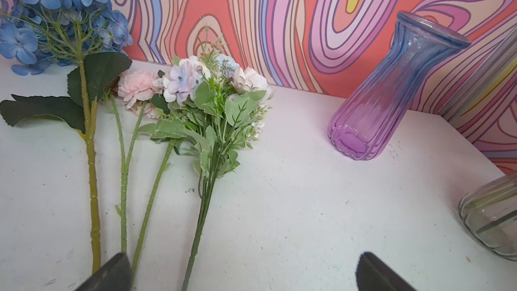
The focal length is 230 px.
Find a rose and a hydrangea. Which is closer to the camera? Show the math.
Rose: at (249, 80), depth ≈ 29.7 cm
Hydrangea: at (61, 22), depth ≈ 36.1 cm
Depths: 29.7 < 36.1
Closer: rose
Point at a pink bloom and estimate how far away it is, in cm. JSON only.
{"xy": [137, 88], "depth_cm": 35.8}
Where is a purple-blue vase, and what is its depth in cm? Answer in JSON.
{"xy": [365, 121], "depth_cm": 40.2}
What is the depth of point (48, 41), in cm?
36.4
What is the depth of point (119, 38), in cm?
42.6
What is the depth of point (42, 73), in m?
0.389
